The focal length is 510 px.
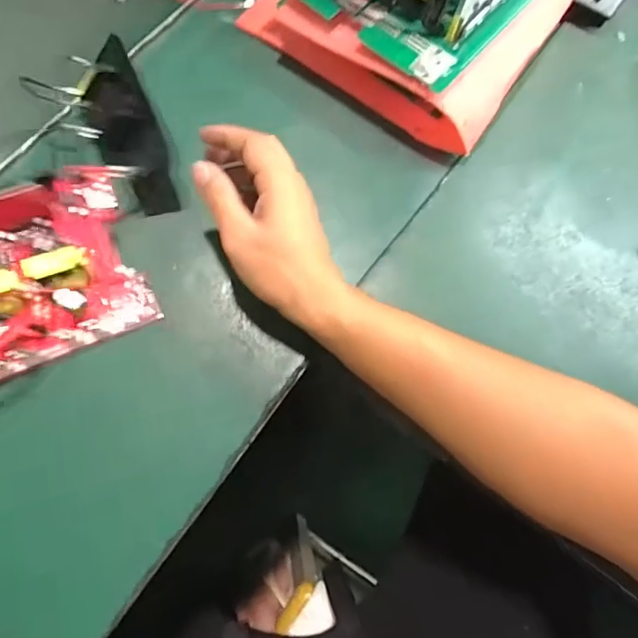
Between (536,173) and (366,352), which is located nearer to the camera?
(366,352)

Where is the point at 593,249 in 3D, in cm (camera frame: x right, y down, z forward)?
(20.7, -5.5, 39.1)

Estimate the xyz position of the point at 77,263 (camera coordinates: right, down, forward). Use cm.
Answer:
(-16.2, -3.9, 33.7)

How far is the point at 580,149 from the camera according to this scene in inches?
16.52

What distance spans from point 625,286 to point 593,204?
0.228ft

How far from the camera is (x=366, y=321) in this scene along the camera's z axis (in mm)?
316

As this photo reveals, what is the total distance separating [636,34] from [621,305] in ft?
0.843

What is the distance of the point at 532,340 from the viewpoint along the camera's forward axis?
401 millimetres

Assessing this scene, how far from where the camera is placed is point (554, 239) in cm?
38.7

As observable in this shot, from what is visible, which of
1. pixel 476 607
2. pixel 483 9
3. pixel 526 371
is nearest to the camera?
pixel 526 371

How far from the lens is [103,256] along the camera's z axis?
14.41 inches

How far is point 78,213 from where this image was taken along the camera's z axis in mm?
366

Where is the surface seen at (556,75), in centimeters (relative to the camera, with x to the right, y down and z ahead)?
(20.8, -21.6, 43.2)

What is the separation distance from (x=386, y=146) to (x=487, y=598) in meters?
0.411

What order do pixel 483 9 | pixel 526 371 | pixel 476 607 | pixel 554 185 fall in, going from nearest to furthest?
pixel 526 371 → pixel 483 9 → pixel 554 185 → pixel 476 607

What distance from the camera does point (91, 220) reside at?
36.8 cm

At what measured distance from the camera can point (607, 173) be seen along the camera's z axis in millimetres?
410

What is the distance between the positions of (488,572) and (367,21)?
485mm

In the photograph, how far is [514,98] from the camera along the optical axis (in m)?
0.430

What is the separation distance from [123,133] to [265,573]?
75.2cm

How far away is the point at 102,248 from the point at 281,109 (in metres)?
0.182

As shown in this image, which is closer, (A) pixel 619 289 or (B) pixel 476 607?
(A) pixel 619 289

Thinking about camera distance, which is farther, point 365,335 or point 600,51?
point 600,51
